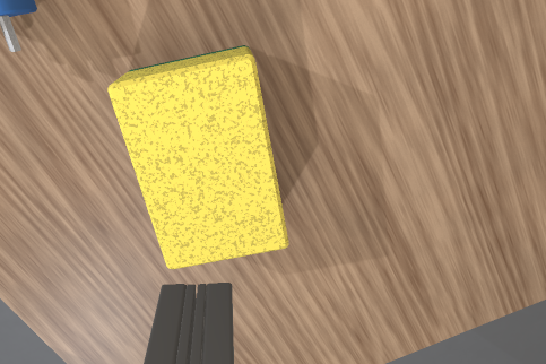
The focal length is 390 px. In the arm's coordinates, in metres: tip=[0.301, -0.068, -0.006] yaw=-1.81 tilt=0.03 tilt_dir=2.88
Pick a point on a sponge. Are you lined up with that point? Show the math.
Sponge: at (202, 156)
Where the gripper would land: (208, 182)
Gap right in the image ≈ -0.002 m
Gap up in the image ≈ 0.013 m
Image right, in the arm's axes = (cos(yaw), sin(yaw)) = (cos(-1.81), sin(-1.81)) = (-0.237, -0.972)
Image up, in the arm's axes = (-sin(yaw), cos(yaw)) = (0.972, -0.237)
Move = gap right × image right + gap up × image up = -0.002 × (-0.237, -0.972) + 0.013 × (0.972, -0.237) = (0.013, -0.001) m
New position = tip + move = (0.301, -0.068) + (0.013, -0.001) = (0.314, -0.069) m
Length of the move = √(0.013² + (-0.001)²) = 0.013 m
Lined up (within 0.02 m)? 0.013 < 0.02, so yes
